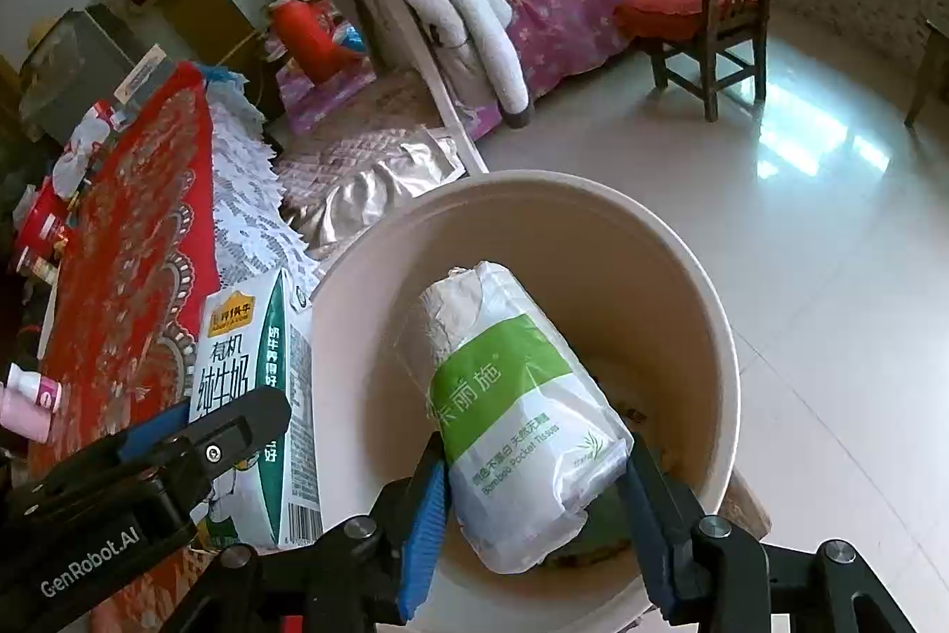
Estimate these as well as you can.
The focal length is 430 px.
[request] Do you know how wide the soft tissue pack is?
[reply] 1.7 inches
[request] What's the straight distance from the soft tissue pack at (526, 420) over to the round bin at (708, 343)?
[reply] 4.1 inches
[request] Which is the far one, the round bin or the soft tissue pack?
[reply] the round bin
